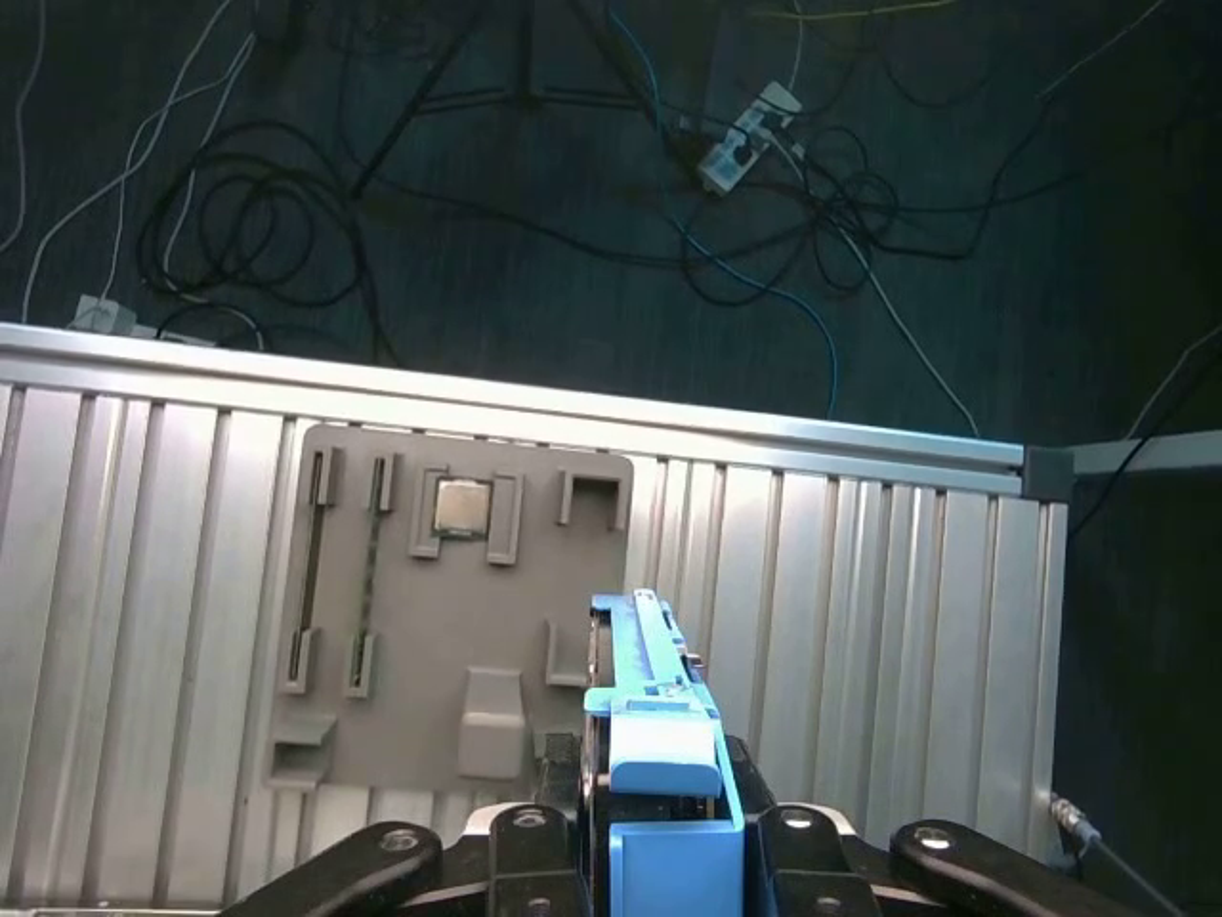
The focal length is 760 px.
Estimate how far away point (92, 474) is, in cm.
45.5
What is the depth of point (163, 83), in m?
1.282
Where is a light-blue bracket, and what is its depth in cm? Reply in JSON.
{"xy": [673, 868], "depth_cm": 11.2}
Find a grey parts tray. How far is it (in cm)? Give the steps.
Location: (451, 558)
Opposite edges: (432, 790), (469, 443)
Span in pixels = sqrt((469 - 432)**2 + (790 - 443)**2) = 349 px
Physical span ~ 21.6 cm
Distance from the camera = focal length * physical span / span in pixels = 760 * 21.6 / 349 = 47.0 cm
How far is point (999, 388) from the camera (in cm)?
143.9
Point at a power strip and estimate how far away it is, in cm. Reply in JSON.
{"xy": [722, 167], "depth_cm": 137.9}
